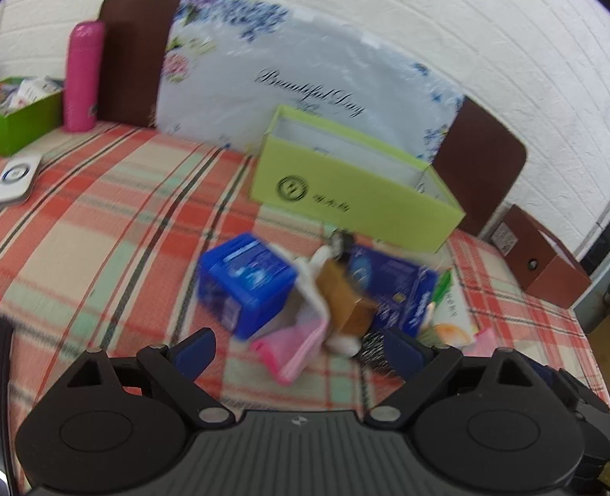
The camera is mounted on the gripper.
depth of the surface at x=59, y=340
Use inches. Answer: 5.7
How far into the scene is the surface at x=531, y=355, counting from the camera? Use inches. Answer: 13.4
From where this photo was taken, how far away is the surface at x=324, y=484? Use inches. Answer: 1.5
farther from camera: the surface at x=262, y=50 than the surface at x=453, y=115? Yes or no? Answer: No
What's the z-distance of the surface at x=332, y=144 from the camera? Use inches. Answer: 17.9
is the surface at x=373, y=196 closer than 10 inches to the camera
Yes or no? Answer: No
